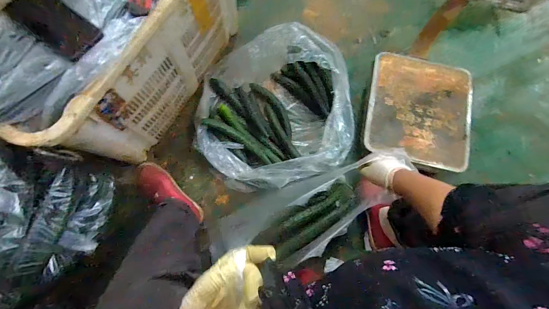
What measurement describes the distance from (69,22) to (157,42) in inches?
5.93

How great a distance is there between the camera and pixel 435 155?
71.5cm

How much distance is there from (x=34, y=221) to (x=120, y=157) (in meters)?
0.227

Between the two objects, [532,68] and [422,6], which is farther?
[532,68]

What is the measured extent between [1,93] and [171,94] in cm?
33.2

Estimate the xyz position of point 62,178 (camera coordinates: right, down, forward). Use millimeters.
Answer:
(-478, 54, 570)

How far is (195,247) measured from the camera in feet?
2.217

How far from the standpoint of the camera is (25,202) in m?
0.493

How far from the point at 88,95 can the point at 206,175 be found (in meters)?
0.383

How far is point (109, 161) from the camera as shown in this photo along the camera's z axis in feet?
2.264

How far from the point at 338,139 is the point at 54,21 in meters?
0.645

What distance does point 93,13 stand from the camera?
1.515 ft

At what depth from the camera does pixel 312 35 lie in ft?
2.362

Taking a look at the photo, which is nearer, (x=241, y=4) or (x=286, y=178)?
(x=286, y=178)

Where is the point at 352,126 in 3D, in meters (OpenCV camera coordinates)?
(0.215, -0.077, 0.694)

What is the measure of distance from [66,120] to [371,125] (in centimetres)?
70.4

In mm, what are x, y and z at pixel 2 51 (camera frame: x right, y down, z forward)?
(-458, -173, 426)

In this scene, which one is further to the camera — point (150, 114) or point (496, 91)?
point (496, 91)

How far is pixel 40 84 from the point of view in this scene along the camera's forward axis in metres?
0.435

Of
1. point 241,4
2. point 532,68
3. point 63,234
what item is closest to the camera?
point 63,234

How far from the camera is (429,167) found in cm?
71.2

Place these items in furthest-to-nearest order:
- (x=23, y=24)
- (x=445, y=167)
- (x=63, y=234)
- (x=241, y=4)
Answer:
(x=241, y=4) > (x=445, y=167) > (x=63, y=234) > (x=23, y=24)

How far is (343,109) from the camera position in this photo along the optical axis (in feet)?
2.279
